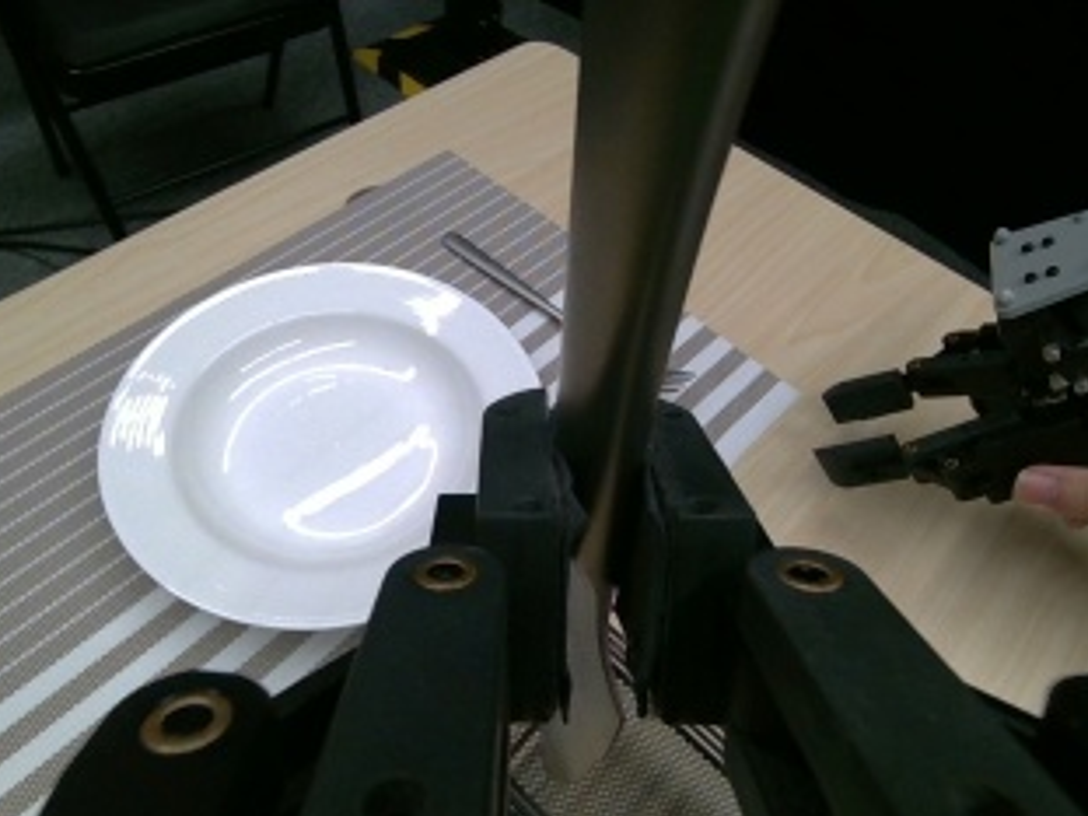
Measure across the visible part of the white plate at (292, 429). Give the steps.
Real span: about 20.3 cm
Edge pixels: (169, 587), (424, 280)
Apparent span = sqrt((424 - 169)^2 + (587 - 280)^2) = 399 px
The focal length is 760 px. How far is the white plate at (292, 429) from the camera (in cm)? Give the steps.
Distance from the camera = focal length * real span / apparent span = 760 * 20.3 / 399 = 38.7 cm
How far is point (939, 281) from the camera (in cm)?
50.9
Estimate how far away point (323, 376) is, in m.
0.410
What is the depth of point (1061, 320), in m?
0.290
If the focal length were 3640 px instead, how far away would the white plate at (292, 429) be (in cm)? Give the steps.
Distance from the camera = focal length * real span / apparent span = 3640 * 20.3 / 399 = 185.2 cm
